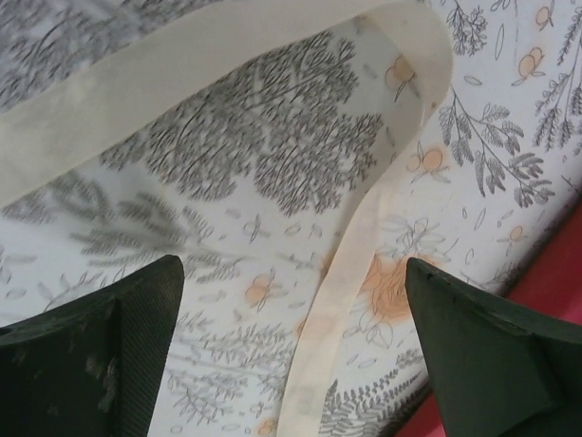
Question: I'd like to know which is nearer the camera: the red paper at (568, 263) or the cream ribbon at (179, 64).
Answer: Should be the cream ribbon.

